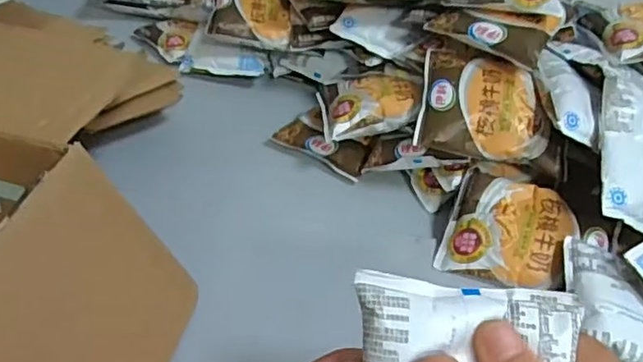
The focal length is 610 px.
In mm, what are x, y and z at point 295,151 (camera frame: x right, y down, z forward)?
(-26, -29, 592)

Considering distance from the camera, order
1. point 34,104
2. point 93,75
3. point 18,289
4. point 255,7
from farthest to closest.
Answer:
point 255,7, point 93,75, point 34,104, point 18,289

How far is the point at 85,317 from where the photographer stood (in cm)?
35.5

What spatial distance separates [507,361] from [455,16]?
1.170 ft

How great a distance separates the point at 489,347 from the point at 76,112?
31.7cm

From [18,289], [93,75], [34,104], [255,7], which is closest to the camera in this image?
[18,289]

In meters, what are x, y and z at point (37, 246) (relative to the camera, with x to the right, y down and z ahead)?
(-0.160, 0.037, 0.345)

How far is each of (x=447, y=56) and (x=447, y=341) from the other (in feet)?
1.118

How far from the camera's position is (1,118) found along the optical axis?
401mm

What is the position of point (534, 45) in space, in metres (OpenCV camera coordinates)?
(0.178, -0.113, 0.505)

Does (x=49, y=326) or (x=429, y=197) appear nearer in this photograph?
(x=49, y=326)

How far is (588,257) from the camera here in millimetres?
446

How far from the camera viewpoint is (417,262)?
0.489 metres

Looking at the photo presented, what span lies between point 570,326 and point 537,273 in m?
0.219

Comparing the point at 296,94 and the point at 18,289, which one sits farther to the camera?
the point at 296,94

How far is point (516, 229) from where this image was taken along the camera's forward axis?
47.7 centimetres

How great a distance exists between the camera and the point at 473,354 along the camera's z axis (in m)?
0.255

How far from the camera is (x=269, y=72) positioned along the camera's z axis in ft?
2.273

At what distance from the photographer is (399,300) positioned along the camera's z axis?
255mm

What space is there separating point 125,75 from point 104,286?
180 millimetres

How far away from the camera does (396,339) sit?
0.248 metres

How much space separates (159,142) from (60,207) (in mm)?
216

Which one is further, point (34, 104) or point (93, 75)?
point (93, 75)
